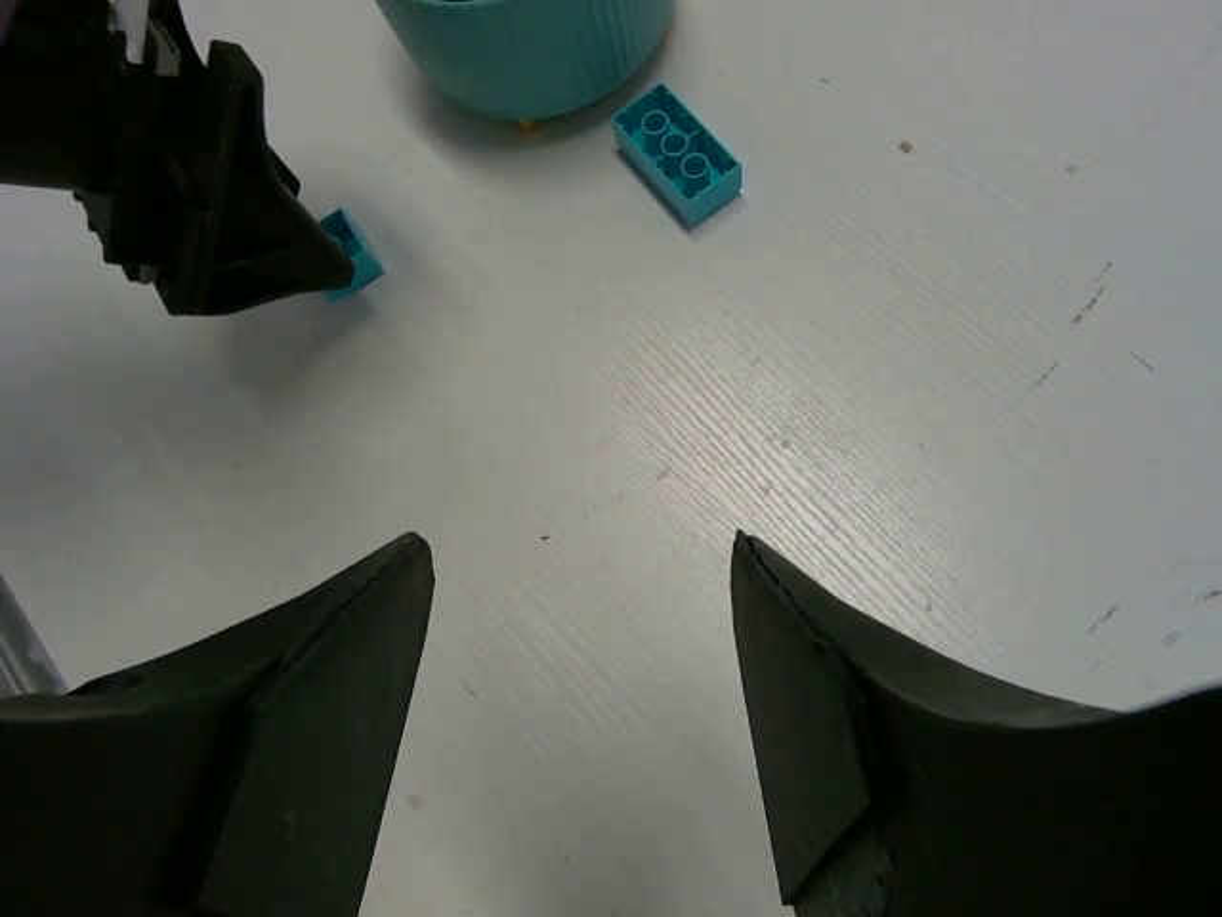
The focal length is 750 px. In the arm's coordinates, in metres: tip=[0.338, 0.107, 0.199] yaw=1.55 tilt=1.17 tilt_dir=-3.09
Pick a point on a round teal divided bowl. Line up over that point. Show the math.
Round teal divided bowl: pixel (510, 58)
Where the gripper would land: (665, 625)
Error right in the picture ≈ -0.060 m
Error up in the picture ≈ 0.243 m
Picture right, in the arm's axes = (cos(yaw), sin(yaw)) = (cos(1.55), sin(1.55)) = (0.021, 1.000)
Picture up, in the arm's axes = (-sin(yaw), cos(yaw)) = (-1.000, 0.021)
Move = error right × picture right + error up × picture up = -0.060 × (0.021, 1.000) + 0.243 × (-1.000, 0.021) = (-0.244, -0.055) m
New position = tip + move = (0.338, 0.107) + (-0.244, -0.055) = (0.094, 0.052) m
Distance to move = √((-0.244)² + (-0.055)²) = 0.250 m
Lined up to begin with (within 0.02 m)? 0.250 ≥ 0.02, so no
